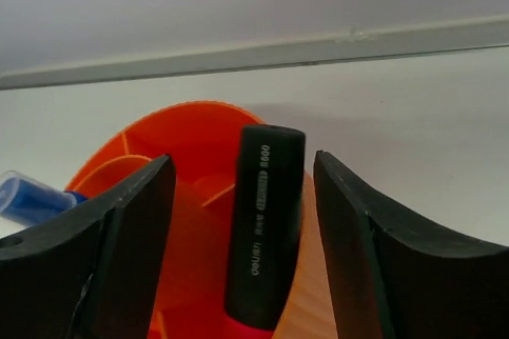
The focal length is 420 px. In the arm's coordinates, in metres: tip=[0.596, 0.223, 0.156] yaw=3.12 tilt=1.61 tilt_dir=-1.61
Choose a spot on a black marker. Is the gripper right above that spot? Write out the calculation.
Black marker: pixel (263, 223)
Going straight down, the gripper lands at: (246, 167)
Error right in the picture ≈ 0.000 m
Error up in the picture ≈ -0.016 m
Picture right, in the arm's axes = (cos(yaw), sin(yaw)) = (cos(3.12), sin(3.12)) = (-1.000, 0.022)
Picture up, in the arm's axes = (-sin(yaw), cos(yaw)) = (-0.022, -1.000)
Move = error right × picture right + error up × picture up = 0.000 × (-1.000, 0.022) + (-0.016) × (-0.022, -1.000) = (0.000, 0.016) m
Goal = tip + move = (0.596, 0.223) + (0.000, 0.016) = (0.596, 0.239) m
Distance to move = √(0.000² + 0.016²) = 0.016 m
Lined up (within 0.02 m)? 0.016 < 0.02, so yes
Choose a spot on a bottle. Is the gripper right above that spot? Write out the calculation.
Bottle: pixel (22, 196)
Going straight down, the gripper lands at: (246, 167)
Error right in the picture ≈ -0.068 m
Error up in the picture ≈ -0.012 m
Picture right, in the arm's axes = (cos(yaw), sin(yaw)) = (cos(3.12), sin(3.12)) = (-1.000, 0.022)
Picture up, in the arm's axes = (-sin(yaw), cos(yaw)) = (-0.022, -1.000)
Move = error right × picture right + error up × picture up = -0.068 × (-1.000, 0.022) + (-0.012) × (-0.022, -1.000) = (0.068, 0.011) m
Goal = tip + move = (0.596, 0.223) + (0.068, 0.011) = (0.664, 0.234) m
Distance to move = √(0.068² + 0.011²) = 0.069 m
Lined up (within 0.02 m)? 0.069 ≥ 0.02, so no
